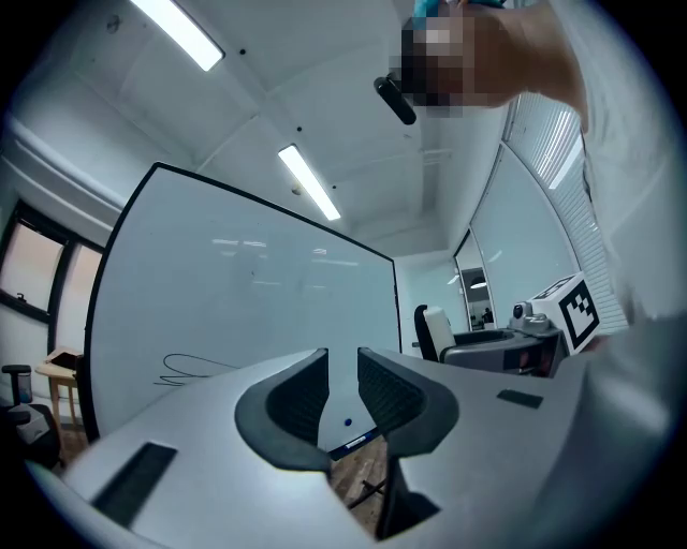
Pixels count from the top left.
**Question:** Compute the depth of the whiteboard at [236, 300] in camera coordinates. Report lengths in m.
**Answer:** 0.38

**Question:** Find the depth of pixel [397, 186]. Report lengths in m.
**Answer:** 2.42

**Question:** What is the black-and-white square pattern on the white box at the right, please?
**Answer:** A fiducial marker

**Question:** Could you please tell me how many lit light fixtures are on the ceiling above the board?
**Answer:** There are two lit light fixtures on the ceiling.

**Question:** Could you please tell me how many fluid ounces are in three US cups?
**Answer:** Three US cups are equal to 24 US fluid ounces.

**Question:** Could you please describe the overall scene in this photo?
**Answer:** This is a wide, fisheye view of a bright indoor room with a pale ceiling, seen past a gripper with dark jaws. A large board with a dark frame stands ahead, with windows to the left and some equipment to the right. Part of a person in a light top is visible at the upper right, with the face blurred out.

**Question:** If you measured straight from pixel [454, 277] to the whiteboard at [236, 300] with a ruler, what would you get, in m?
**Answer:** 2.87

